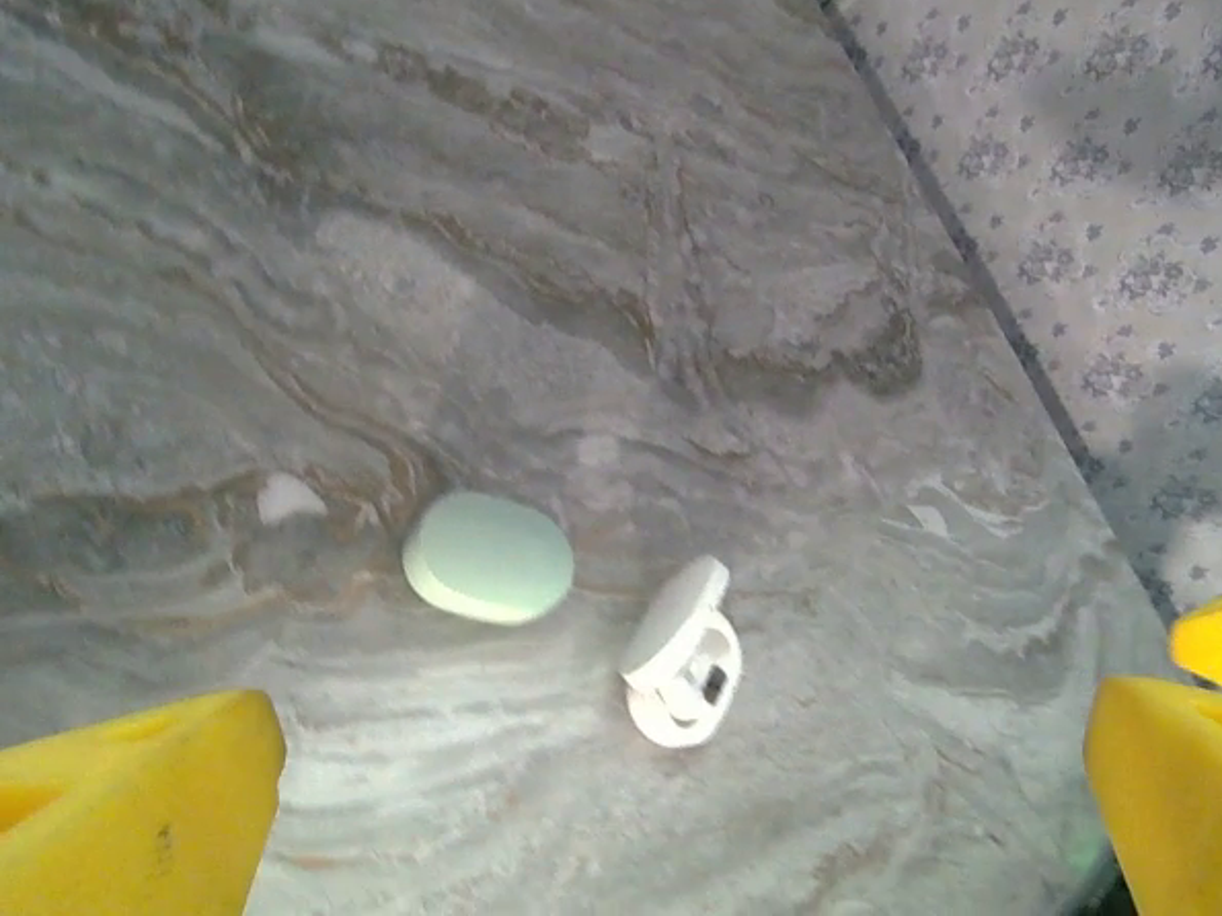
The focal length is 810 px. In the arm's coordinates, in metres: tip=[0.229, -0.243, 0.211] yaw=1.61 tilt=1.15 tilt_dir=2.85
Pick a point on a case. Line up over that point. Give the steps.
Case: at (684, 654)
Going straight down, the gripper lands at: (269, 861)
Gap right in the image ~ 0.107 m
Gap up in the image ~ 0.067 m
Image right, in the arm's axes = (cos(yaw), sin(yaw)) = (cos(1.61), sin(1.61)) = (-0.039, 0.999)
Image up, in the arm's axes = (-sin(yaw), cos(yaw)) = (-0.999, -0.039)
Move = gap right * image right + gap up * image up = 0.107 * (-0.039, 0.999) + 0.067 * (-0.999, -0.039) = (-0.071, 0.104) m
Target = tip + move = (0.229, -0.243) + (-0.071, 0.104) = (0.158, -0.139) m
Distance to move = sqrt((-0.071)**2 + 0.104**2) = 0.126 m
Lined up already (within 0.02 m)? 0.126 >= 0.02, so no
